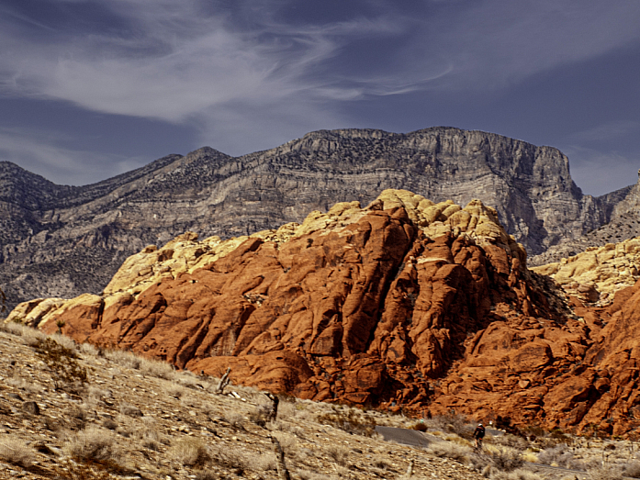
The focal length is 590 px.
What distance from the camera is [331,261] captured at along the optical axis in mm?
60522

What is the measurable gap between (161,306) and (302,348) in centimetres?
2142

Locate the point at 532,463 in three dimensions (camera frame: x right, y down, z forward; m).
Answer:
(9.44, 10.00, 27.40)

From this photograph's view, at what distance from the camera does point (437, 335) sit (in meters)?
53.6

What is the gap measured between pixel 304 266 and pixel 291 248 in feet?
16.2

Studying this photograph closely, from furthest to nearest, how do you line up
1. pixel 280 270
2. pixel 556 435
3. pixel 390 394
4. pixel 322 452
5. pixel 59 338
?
pixel 280 270 → pixel 390 394 → pixel 556 435 → pixel 59 338 → pixel 322 452

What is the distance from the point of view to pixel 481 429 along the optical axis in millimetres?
27388

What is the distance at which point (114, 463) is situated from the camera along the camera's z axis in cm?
1066

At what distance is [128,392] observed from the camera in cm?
1614

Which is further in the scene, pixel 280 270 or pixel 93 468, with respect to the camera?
pixel 280 270

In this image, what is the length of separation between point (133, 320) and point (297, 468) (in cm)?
5269

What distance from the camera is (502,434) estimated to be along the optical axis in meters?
38.7

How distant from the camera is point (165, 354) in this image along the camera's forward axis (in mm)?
57300

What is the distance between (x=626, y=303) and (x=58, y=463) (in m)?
54.0

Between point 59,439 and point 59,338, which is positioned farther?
point 59,338

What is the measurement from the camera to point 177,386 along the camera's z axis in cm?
1927

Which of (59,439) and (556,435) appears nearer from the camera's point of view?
(59,439)

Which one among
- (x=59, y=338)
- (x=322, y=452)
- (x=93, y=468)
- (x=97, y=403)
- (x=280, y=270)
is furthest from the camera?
(x=280, y=270)

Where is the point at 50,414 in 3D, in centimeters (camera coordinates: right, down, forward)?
(-557, 361, 1214)

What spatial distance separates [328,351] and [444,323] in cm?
1174

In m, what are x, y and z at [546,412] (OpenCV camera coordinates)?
(16.31, 12.44, 44.12)

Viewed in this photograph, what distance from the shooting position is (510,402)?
150ft

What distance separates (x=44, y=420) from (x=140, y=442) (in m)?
1.97
